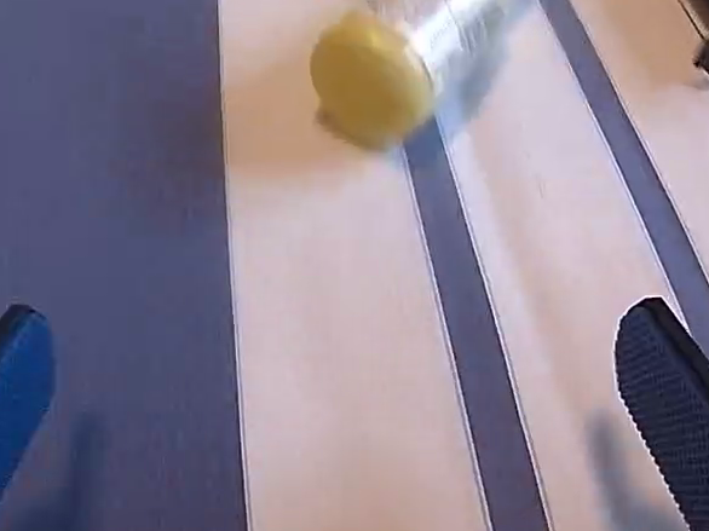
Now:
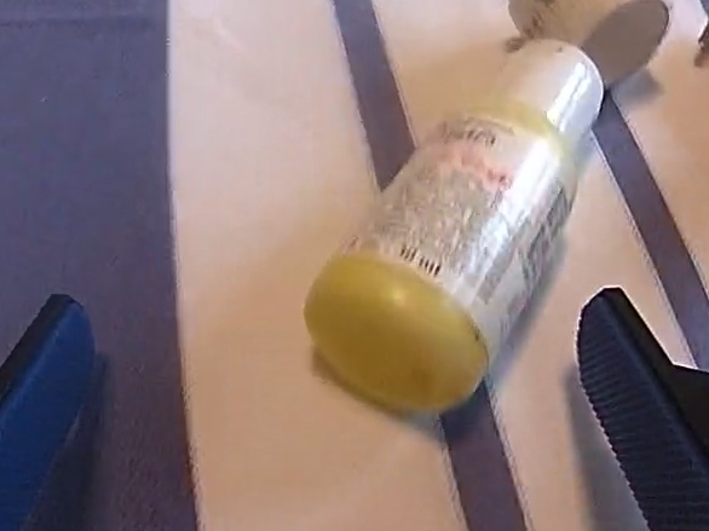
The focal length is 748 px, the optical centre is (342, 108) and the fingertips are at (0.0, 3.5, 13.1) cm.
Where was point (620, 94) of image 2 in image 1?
out of view
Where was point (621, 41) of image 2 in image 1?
out of view
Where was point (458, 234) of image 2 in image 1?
[416, 10]
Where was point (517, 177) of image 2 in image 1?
out of view
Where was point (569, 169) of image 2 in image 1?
out of view
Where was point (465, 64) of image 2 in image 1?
out of view
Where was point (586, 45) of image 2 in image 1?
out of view
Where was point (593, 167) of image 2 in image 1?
[533, 14]
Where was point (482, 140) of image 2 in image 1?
out of view
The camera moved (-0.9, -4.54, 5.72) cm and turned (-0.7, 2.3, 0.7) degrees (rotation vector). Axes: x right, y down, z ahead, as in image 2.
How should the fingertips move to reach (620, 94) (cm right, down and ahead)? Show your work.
In image 1: out of view, so can't triangulate
Depth by eye ~ 17.7 cm
Right of the camera ~ 6.9 cm
Down from the camera ~ -0.3 cm
From the fingertips = (right, down, depth) - fingertips = (6.9, -0.3, 17.7) - (0.0, 3.5, 13.1) = (6.9, -3.8, 4.6) cm
Between the fingers? no
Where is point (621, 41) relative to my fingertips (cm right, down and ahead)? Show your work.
In image 1: out of view, so can't triangulate
Depth by eye ~ 16.4 cm
Right of the camera ~ 6.4 cm
Down from the camera ~ -1.6 cm
From the fingertips = (right, down, depth) - fingertips = (6.4, -1.6, 16.4) - (0.0, 3.5, 13.1) = (6.4, -5.1, 3.3) cm
Between the fingers? no
